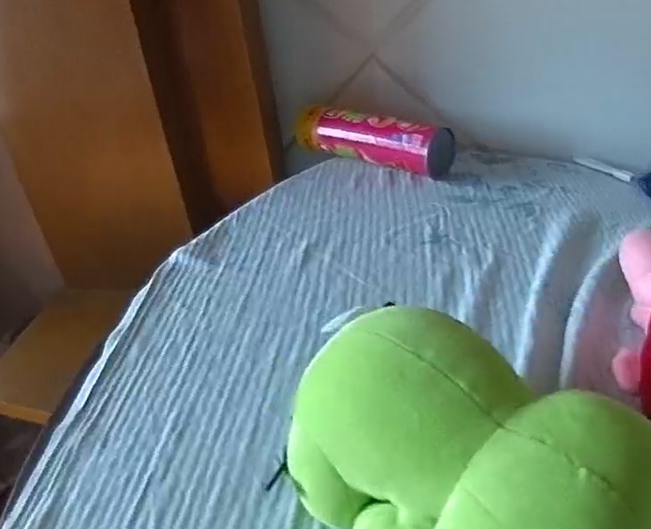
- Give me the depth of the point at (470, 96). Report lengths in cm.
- 70.9 centimetres.
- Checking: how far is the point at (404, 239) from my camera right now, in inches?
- Its depth is about 21.4 inches.
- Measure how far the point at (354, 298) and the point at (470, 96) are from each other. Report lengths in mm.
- Around 397 millimetres.
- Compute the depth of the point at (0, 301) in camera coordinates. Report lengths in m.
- Around 1.161 metres.
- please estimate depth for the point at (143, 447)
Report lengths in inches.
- The point at (143, 447) sits about 13.8 inches away.
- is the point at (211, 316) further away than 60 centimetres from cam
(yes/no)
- no
